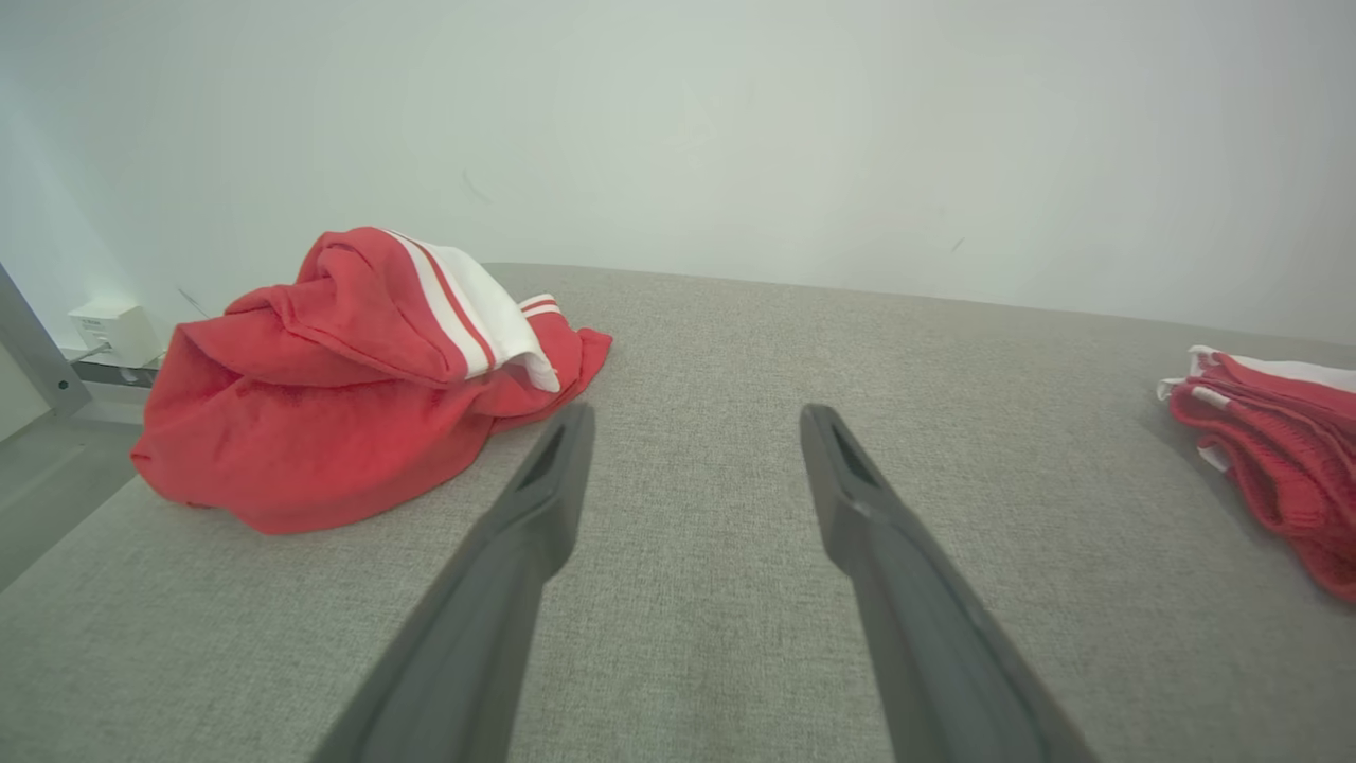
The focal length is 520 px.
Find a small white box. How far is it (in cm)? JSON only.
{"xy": [111, 327], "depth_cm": 73.4}
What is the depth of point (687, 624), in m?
0.188
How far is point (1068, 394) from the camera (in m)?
0.304
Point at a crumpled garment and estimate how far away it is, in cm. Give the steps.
Pixel: (339, 391)
Edges: (295, 279), (427, 489)
Size in the image = √((427 − 295)² + (489 − 279)²) = 248 px
True size ≈ 9.9 cm
Depth = focal length × true size ÷ size in the image = 520 × 9.9 ÷ 248 = 20.8 cm
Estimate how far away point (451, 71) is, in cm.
53.6
